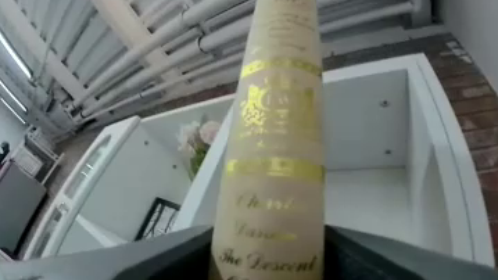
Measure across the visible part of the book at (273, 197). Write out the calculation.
Real span: about 4.8 cm
Opposite edges: (219, 193), (323, 202)
Apparent span = sqrt((323 - 219)^2 + (202 - 193)^2) = 104 px
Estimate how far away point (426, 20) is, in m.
0.856
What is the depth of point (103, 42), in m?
1.857
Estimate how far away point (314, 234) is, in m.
0.084
